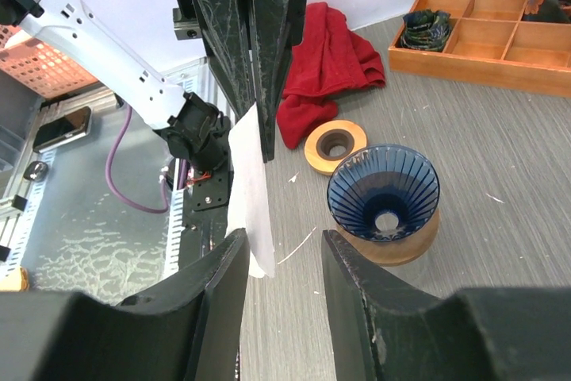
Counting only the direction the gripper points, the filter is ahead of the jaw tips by 14 centimetres.
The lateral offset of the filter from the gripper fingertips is 10 centimetres right.
